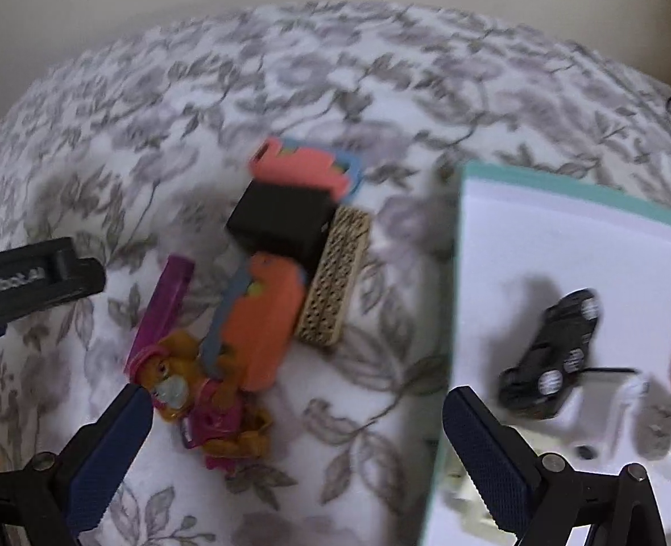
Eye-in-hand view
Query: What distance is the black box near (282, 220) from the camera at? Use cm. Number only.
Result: 18.3
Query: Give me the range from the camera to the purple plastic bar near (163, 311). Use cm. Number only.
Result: 18.7
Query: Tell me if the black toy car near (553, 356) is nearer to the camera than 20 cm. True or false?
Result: true
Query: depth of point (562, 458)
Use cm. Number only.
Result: 6.6
